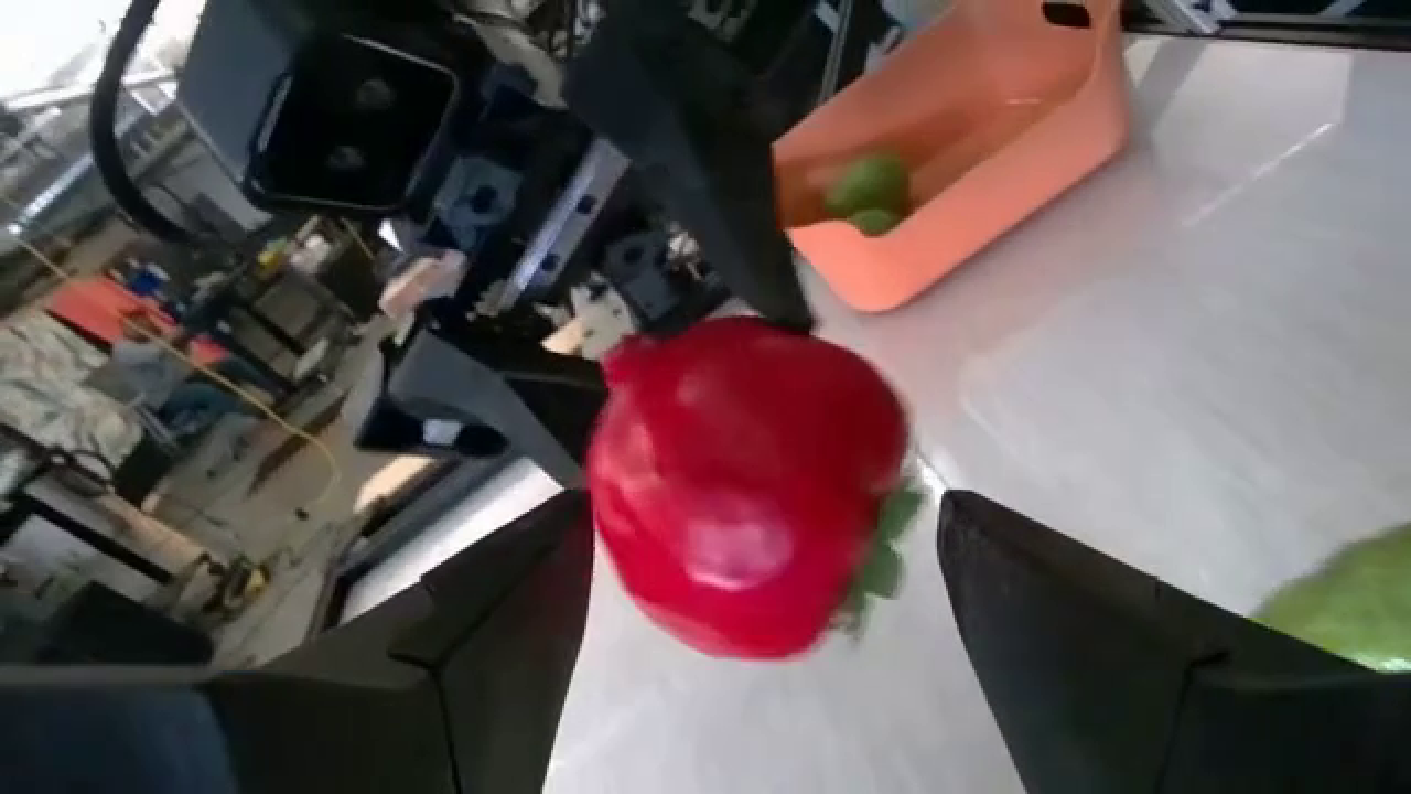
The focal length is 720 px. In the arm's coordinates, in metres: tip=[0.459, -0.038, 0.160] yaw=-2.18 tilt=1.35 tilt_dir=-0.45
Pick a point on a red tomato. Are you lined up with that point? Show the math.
Red tomato: at (746, 451)
Spot straight below the gripper: (820, 574)
Error right in the picture ≈ -0.001 m
Error up in the picture ≈ 0.015 m
Picture right, in the arm's axes = (cos(yaw), sin(yaw)) = (cos(-2.18), sin(-2.18)) = (-0.572, -0.820)
Picture up, in the arm's axes = (-sin(yaw), cos(yaw)) = (0.820, -0.572)
Move = error right * picture right + error up * picture up = -0.001 * (-0.572, -0.820) + 0.015 * (0.820, -0.572) = (0.013, -0.008) m
Goal = tip + move = (0.459, -0.038) + (0.013, -0.008) = (0.472, -0.046) m
Length of the move = sqrt(0.013^2 + (-0.008)^2) = 0.015 m
Lined up (within 0.02 m)? 0.015 < 0.02, so yes
